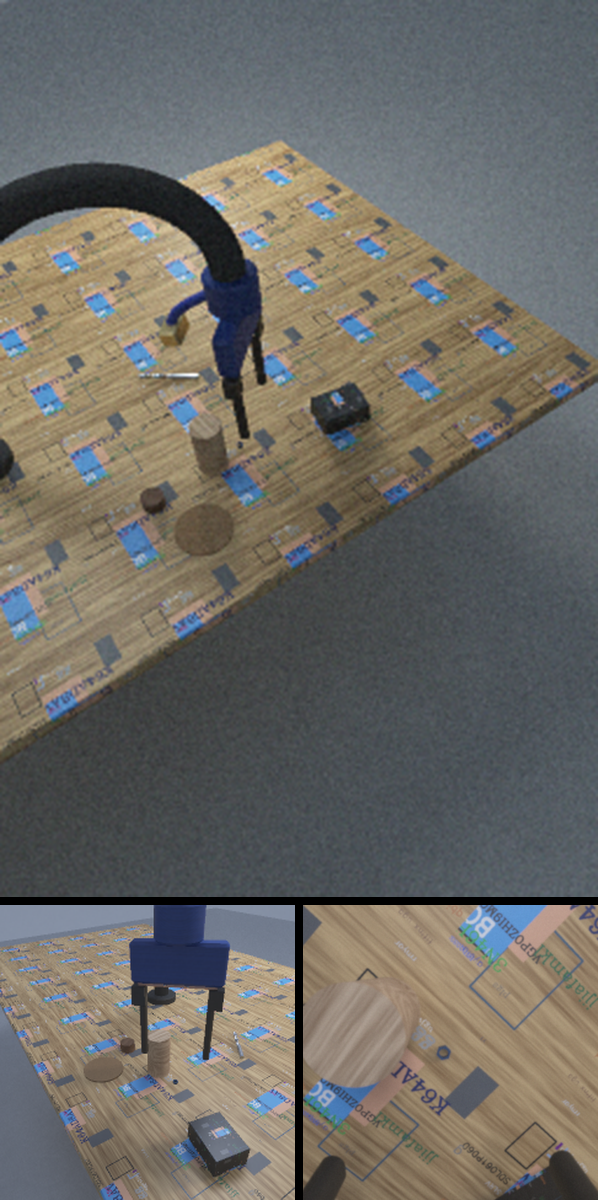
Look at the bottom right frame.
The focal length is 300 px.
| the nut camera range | 0.22 m |
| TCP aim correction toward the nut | Left: 0.00 m and up: 0.03 m |
